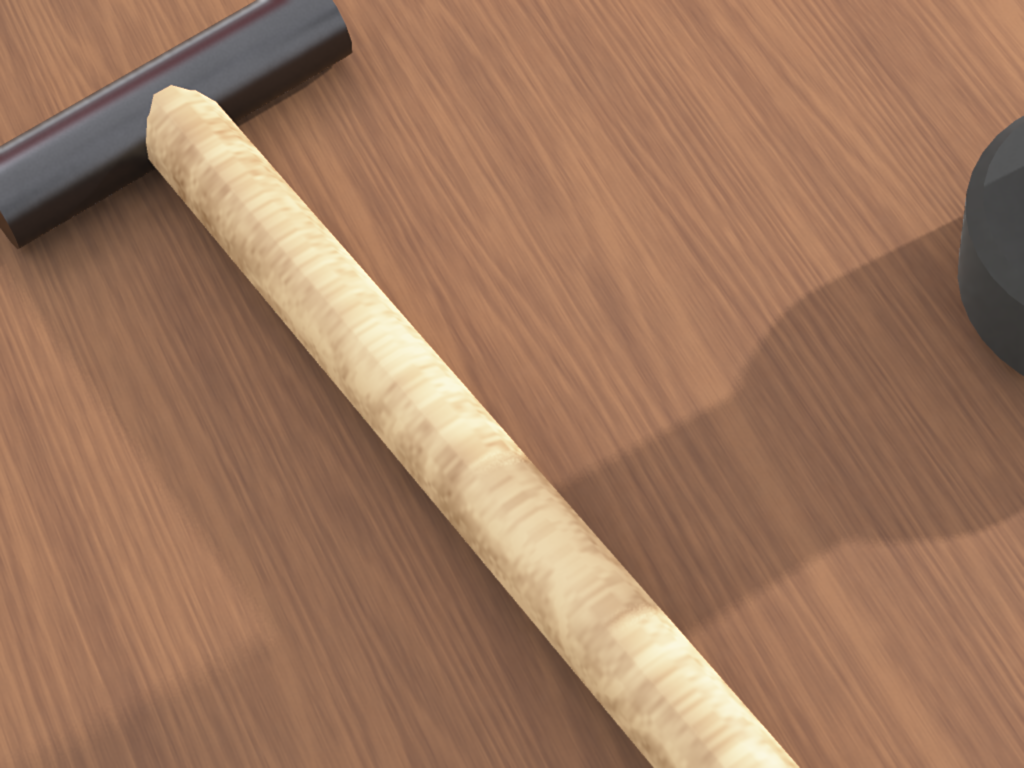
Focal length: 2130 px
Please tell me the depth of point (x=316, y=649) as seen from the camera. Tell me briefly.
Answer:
Roughly 51.4 cm.
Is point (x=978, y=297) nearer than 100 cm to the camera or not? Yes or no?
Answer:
Yes.
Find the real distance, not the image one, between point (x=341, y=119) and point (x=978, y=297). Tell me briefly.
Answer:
Roughly 19.0 cm.
